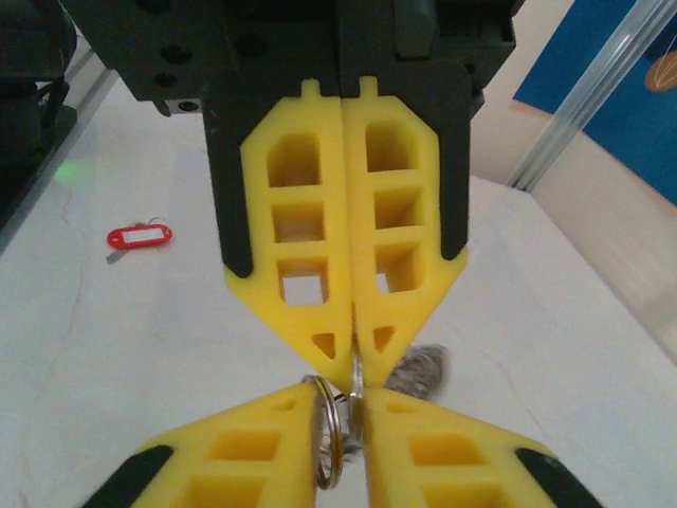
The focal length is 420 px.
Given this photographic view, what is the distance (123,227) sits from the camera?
0.34 metres

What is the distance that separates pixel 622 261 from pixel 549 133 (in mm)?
282

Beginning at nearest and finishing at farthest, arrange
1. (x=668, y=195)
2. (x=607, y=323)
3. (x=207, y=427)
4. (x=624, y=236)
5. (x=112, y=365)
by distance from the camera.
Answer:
1. (x=207, y=427)
2. (x=112, y=365)
3. (x=607, y=323)
4. (x=668, y=195)
5. (x=624, y=236)

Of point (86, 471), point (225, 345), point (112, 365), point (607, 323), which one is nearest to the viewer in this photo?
point (86, 471)

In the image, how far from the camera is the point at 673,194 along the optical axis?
0.58 m

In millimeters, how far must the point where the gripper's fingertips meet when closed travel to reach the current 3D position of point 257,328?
232

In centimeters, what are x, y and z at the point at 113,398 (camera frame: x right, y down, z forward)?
(-13.0, 8.4, 24.1)

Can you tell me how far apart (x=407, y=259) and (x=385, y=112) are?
3.2 cm

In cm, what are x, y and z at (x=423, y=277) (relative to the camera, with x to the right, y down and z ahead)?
(1.9, 0.5, 8.9)

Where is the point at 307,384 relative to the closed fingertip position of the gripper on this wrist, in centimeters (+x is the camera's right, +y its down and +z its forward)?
(-0.8, -0.6, -0.6)

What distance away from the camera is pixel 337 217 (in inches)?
3.25

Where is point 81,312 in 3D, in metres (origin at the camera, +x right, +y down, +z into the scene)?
(-0.168, 0.039, 0.272)

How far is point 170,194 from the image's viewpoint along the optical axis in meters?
0.40

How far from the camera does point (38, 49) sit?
0.28 meters

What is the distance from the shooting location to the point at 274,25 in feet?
0.26

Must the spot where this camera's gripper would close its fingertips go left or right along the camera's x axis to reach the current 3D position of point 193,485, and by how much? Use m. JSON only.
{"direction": "left", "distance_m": 0.022}

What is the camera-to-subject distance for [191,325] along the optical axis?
0.30 m

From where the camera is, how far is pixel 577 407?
386mm

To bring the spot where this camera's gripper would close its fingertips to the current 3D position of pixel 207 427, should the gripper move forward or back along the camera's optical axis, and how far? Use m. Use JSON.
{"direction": "back", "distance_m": 0.023}

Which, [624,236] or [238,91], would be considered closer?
[238,91]

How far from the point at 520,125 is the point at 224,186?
808 mm

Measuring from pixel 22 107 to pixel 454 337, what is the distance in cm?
40.9

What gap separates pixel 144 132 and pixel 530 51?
605mm

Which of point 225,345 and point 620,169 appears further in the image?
point 620,169

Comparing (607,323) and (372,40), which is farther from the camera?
(607,323)

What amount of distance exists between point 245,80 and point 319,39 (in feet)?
0.06

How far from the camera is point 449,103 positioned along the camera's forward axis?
8.2cm
